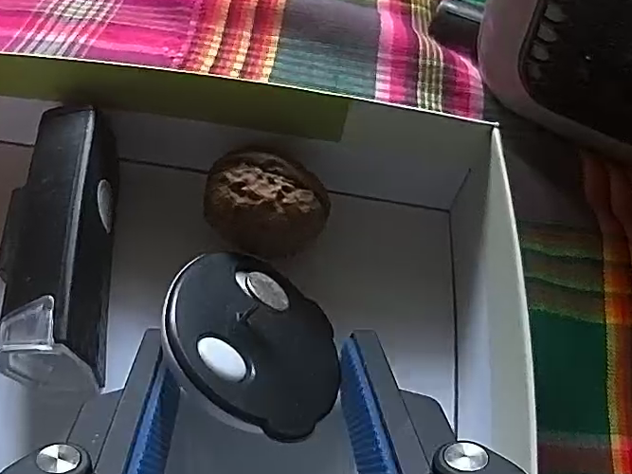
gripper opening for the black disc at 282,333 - 4 cm
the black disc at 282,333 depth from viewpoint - 11 cm
